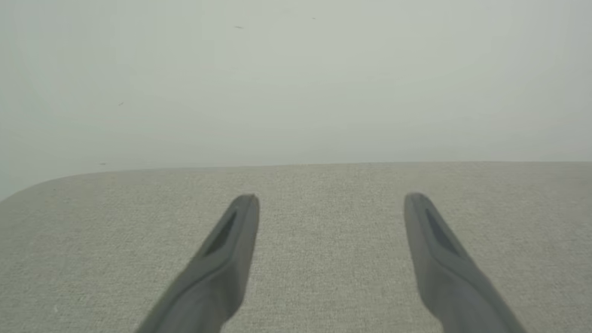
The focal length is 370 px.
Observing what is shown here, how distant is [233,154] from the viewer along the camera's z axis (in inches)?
27.10

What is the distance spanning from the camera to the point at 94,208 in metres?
0.43

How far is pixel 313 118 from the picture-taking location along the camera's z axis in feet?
2.13

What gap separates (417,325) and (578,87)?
23.62 inches

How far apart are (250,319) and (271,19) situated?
468mm

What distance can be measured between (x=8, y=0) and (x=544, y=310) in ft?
2.63

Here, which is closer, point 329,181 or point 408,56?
point 329,181

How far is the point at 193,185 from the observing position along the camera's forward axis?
0.47m

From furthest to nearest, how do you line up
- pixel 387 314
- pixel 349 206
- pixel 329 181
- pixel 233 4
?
pixel 233 4
pixel 329 181
pixel 349 206
pixel 387 314

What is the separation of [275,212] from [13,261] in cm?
23.5

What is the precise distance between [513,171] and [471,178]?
0.224 feet

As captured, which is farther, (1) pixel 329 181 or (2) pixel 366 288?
(1) pixel 329 181

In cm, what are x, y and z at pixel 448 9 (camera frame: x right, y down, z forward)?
(23.9, -24.9, 55.9)

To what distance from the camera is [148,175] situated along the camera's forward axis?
512 mm

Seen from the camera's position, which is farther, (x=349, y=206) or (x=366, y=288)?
(x=349, y=206)

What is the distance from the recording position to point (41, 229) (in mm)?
400

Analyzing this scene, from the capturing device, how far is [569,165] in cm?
46.0

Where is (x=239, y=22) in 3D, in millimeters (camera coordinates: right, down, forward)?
(-86, -224, 593)

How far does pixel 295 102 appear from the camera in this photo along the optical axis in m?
0.64

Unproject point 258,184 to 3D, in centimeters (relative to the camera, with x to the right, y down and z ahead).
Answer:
(-4.4, 2.2, 45.6)

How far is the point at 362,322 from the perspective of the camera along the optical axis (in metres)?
0.25

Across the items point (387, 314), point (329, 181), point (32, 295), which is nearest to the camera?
point (387, 314)

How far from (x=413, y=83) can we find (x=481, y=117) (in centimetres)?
14.4
